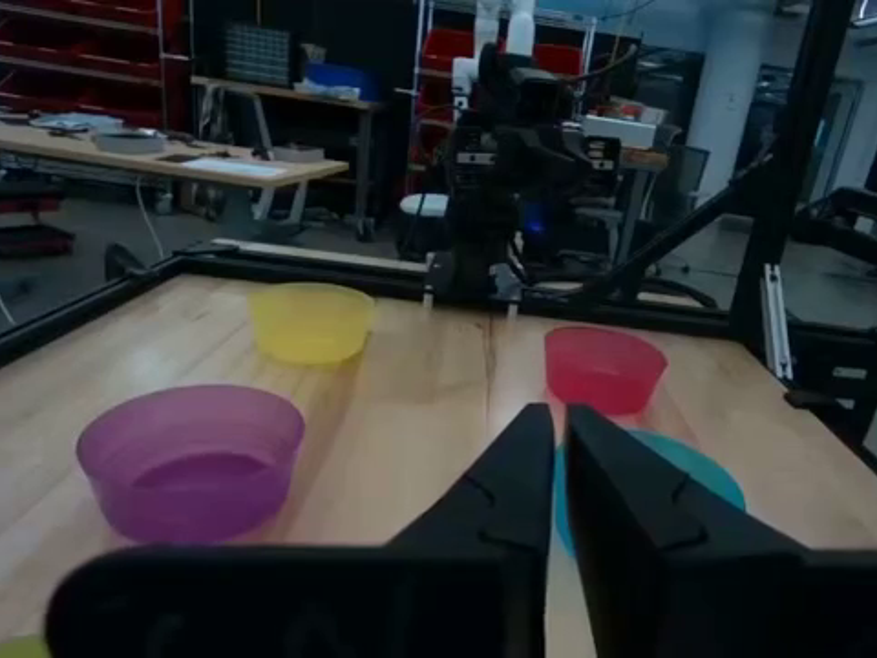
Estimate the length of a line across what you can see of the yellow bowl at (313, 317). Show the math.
True size ≈ 10.7 cm
Opposite edges: (254, 324), (369, 324)
Size in pixels = 369 − 254 = 115 px
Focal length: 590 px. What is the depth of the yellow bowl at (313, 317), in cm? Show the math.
Depth = focal length × true size ÷ size in pixels = 590 × 10.7 ÷ 115 = 54.9 cm
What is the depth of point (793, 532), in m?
0.408
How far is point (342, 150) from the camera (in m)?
3.687
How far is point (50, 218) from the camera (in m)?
3.571
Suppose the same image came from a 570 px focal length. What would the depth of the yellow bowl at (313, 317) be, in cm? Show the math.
Depth = focal length × true size ÷ size in pixels = 570 × 10.7 ÷ 115 = 53.0 cm
